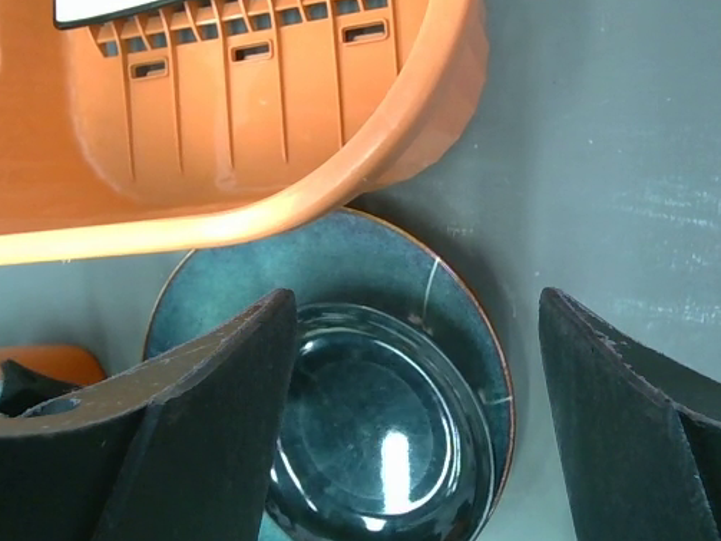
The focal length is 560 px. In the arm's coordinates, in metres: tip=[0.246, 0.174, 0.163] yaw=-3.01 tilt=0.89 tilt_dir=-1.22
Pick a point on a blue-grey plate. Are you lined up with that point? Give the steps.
Blue-grey plate: pixel (350, 259)
Spot straight below the gripper: (492, 261)
Gap right in the image ≈ -0.074 m
Gap up in the image ≈ 0.001 m
Image right, in the arm's axes = (cos(yaw), sin(yaw)) = (cos(-3.01), sin(-3.01)) = (-0.991, -0.131)
Image up, in the arm's axes = (-sin(yaw), cos(yaw)) = (0.131, -0.991)
Move = gap right × image right + gap up × image up = -0.074 × (-0.991, -0.131) + 0.001 × (0.131, -0.991) = (0.073, 0.009) m
Goal = tip + move = (0.246, 0.174) + (0.073, 0.009) = (0.319, 0.183) m
Distance to move = √(0.073² + 0.009²) = 0.074 m
Lined up (within 0.02 m)? 0.074 ≥ 0.02, so no
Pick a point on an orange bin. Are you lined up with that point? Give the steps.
Orange bin: pixel (217, 118)
Spot straight below the gripper: (492, 261)
Gap right in the image ≈ -0.147 m
Gap up in the image ≈ 0.075 m
Image right, in the arm's axes = (cos(yaw), sin(yaw)) = (cos(-3.01), sin(-3.01)) = (-0.991, -0.131)
Image up, in the arm's axes = (-sin(yaw), cos(yaw)) = (0.131, -0.991)
Move = gap right × image right + gap up × image up = -0.147 × (-0.991, -0.131) + 0.075 × (0.131, -0.991) = (0.156, -0.055) m
Goal = tip + move = (0.246, 0.174) + (0.156, -0.055) = (0.402, 0.119) m
Distance to move = √(0.156² + (-0.055)²) = 0.165 m
Lined up (within 0.02 m)? 0.165 ≥ 0.02, so no
